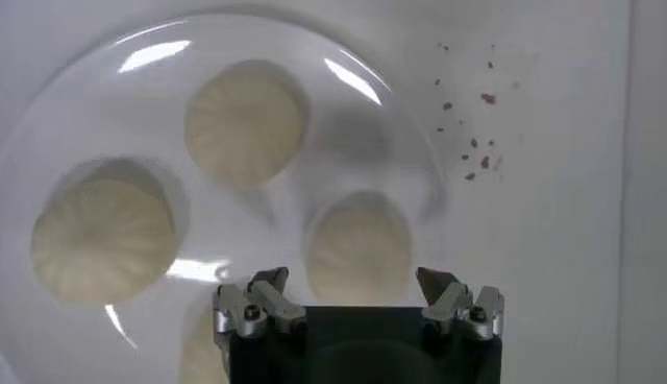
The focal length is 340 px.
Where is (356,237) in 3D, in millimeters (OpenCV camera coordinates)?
(16, 35, 273)

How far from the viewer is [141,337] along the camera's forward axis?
0.247 meters

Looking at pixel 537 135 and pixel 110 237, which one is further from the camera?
pixel 537 135

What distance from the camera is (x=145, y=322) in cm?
24.7

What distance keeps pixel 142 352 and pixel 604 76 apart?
0.458m

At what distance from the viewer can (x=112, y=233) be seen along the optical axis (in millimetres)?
229

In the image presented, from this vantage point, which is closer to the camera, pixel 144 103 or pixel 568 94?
pixel 144 103

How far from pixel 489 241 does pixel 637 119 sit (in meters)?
0.191

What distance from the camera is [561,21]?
12.02 inches

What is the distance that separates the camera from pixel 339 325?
0.152 metres

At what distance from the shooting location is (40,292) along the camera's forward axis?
0.754 ft

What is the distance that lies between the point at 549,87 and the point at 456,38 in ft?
0.324

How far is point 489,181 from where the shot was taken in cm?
29.9

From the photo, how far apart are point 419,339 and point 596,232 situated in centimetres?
27.7

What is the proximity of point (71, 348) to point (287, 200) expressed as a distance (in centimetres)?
18.1

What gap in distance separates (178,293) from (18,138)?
142 mm

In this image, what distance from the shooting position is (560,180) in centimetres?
31.2

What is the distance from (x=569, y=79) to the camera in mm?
309

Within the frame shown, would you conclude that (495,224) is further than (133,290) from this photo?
Yes

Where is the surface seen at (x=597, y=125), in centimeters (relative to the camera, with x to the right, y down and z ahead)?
(24.4, -6.3, 31.7)

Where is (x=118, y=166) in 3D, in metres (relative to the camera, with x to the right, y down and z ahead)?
(-0.154, -0.019, 0.238)
